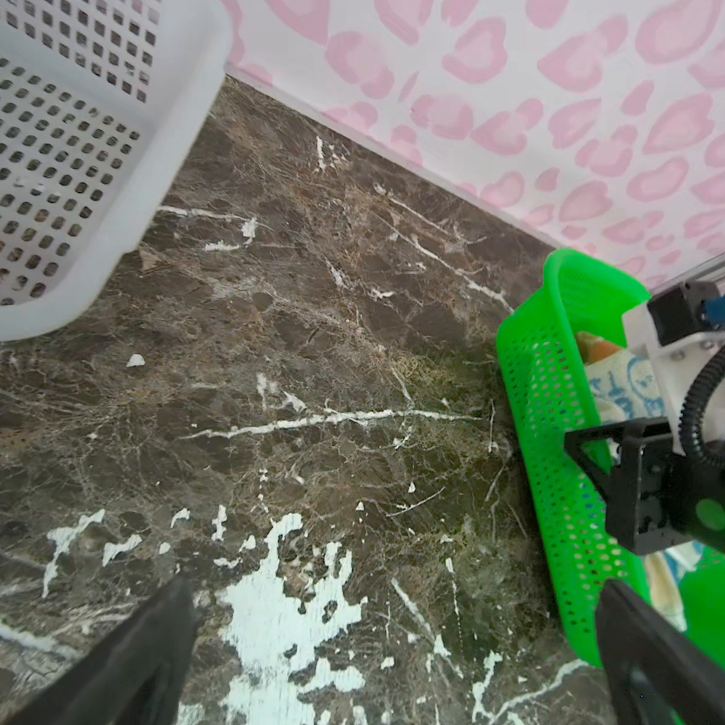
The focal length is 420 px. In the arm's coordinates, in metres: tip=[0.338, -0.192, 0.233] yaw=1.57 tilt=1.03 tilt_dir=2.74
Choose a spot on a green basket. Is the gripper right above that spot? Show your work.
Green basket: pixel (587, 293)
Where the gripper would land: (196, 589)
Gap right in the image ≈ 0.328 m
Gap up in the image ≈ 0.261 m
Image right, in the arm's axes = (cos(yaw), sin(yaw)) = (cos(1.57), sin(1.57)) = (0.001, 1.000)
Image up, in the arm's axes = (-sin(yaw), cos(yaw)) = (-1.000, 0.001)
Move = gap right · image right + gap up · image up = 0.328 · (0.001, 1.000) + 0.261 · (-1.000, 0.001) = (-0.261, 0.328) m
Goal = tip + move = (0.338, -0.192) + (-0.261, 0.328) = (0.077, 0.136) m
Length of the move = √((-0.261)² + 0.328²) = 0.419 m
Lined up (within 0.02 m)? 0.419 ≥ 0.02, so no
